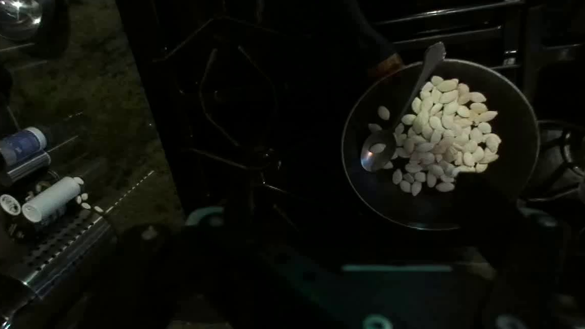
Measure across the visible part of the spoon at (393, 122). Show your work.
Actual size ≈ 16.8 cm
Opposite edges: (365, 169), (443, 45)
Size in pixels = √((443 − 365)² + (169 − 45)²) = 146 px
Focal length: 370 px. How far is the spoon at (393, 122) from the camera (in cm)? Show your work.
Distance from the camera = focal length × actual size ÷ size in pixels = 370 × 16.8 ÷ 146 = 42.6 cm
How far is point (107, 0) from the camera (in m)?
0.520
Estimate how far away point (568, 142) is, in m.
0.424
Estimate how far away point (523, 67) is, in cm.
41.1
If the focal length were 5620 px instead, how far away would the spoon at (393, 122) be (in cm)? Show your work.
Distance from the camera = focal length × actual size ÷ size in pixels = 5620 × 16.8 ÷ 146 = 646.7 cm
